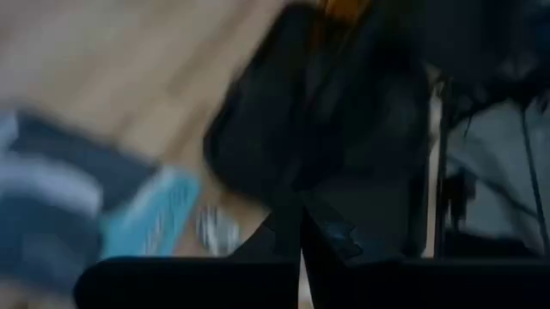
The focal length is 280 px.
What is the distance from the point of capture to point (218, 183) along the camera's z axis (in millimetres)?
352

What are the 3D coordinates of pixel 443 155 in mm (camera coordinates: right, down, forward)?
(328, -3, 543)

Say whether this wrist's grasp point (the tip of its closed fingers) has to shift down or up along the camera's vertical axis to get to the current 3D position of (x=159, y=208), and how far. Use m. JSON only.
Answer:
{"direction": "down", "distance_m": 0.037}

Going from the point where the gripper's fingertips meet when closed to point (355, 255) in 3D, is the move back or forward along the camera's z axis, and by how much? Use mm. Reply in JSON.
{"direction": "back", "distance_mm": 50}

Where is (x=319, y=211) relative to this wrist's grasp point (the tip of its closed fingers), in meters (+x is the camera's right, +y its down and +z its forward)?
(0.003, -0.003, -0.026)

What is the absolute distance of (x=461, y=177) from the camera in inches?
18.05

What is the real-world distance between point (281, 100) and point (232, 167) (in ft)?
0.48

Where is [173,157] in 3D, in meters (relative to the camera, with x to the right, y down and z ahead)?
(-0.128, 0.000, 0.344)

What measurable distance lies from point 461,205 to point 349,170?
197 mm

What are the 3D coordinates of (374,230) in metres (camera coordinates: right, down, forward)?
(0.146, 0.110, 0.415)

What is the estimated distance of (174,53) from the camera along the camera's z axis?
41.0 cm

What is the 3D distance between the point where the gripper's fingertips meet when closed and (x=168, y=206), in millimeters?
243

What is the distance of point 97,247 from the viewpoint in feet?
0.88

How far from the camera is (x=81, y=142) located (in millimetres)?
306

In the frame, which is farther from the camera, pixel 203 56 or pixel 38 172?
pixel 203 56

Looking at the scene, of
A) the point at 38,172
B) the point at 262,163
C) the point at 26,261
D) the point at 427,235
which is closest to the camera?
the point at 26,261

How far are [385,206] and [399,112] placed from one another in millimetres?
195

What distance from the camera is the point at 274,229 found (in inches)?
2.78

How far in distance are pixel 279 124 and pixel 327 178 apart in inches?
4.34

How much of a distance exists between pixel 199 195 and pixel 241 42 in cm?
27.6

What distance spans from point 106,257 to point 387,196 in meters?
0.39

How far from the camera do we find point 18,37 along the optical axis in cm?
33.0

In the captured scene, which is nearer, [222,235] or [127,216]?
[127,216]

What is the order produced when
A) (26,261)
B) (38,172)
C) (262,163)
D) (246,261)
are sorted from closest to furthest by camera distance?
(246,261) < (26,261) < (38,172) < (262,163)

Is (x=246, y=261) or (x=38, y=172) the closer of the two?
(x=246, y=261)

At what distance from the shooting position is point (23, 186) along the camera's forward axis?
0.27m

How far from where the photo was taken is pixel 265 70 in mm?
459
